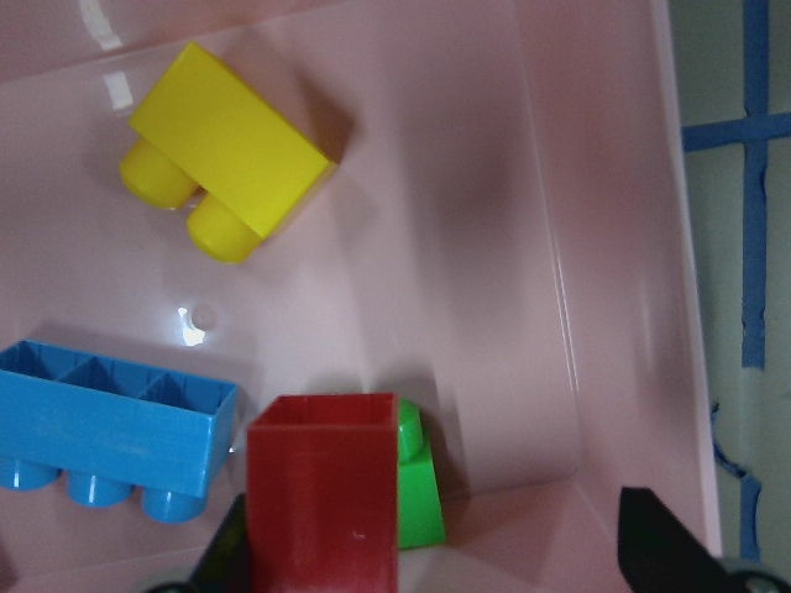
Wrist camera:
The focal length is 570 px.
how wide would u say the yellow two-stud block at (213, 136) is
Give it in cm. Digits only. 6.4
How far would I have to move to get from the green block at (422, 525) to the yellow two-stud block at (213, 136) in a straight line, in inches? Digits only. 6.8
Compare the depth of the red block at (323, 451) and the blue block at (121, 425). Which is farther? blue block
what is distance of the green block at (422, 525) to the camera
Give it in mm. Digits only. 235
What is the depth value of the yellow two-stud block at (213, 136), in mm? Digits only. 205
